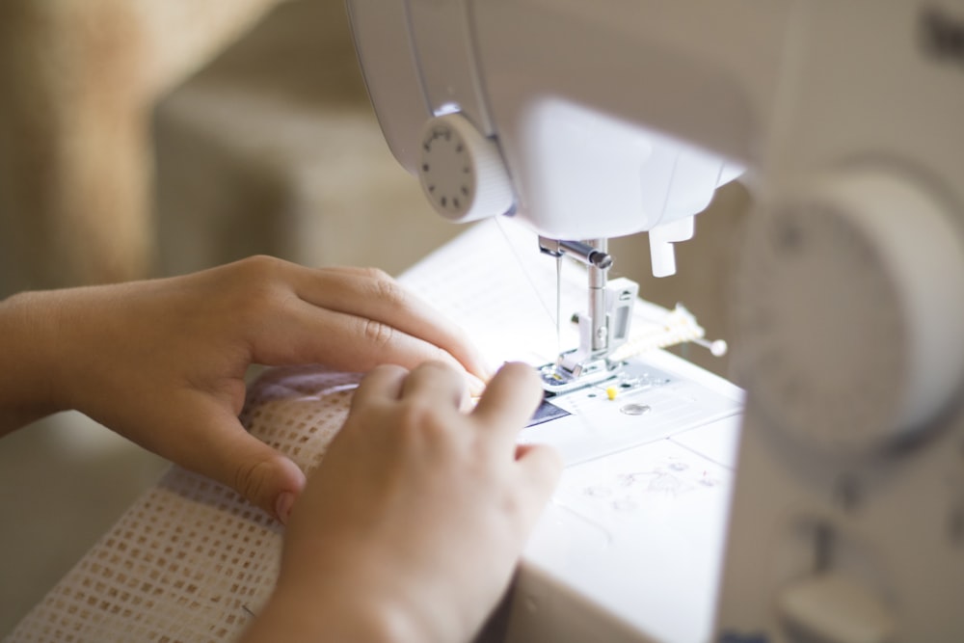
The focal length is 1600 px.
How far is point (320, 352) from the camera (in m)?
0.422
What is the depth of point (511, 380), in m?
0.362
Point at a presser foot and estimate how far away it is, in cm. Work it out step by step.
Pixel: (577, 375)
Opposite edges: (542, 381), (625, 365)
Span in the image = √((625 − 542)² + (381 − 365)²) = 85 px
Actual span ≈ 2.3 cm
Depth = focal length × actual span ÷ span in the image = 1600 × 2.3 ÷ 85 = 43.3 cm
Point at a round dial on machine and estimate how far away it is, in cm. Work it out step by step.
Pixel: (463, 171)
Opposite edges: (431, 119), (490, 216)
Span in the image = √((490 − 431)² + (216 − 119)²) = 114 px
Actual span ≈ 2.8 cm
Depth = focal length × actual span ÷ span in the image = 1600 × 2.8 ÷ 114 = 39.3 cm
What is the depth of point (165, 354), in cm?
41.8
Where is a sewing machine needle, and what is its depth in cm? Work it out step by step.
Pixel: (558, 305)
Opposite edges: (558, 354), (560, 254)
Span in the image = √((560 − 558)² + (354 − 254)²) = 100 px
Actual span ≈ 2.7 cm
Depth = focal length × actual span ÷ span in the image = 1600 × 2.7 ÷ 100 = 43.2 cm
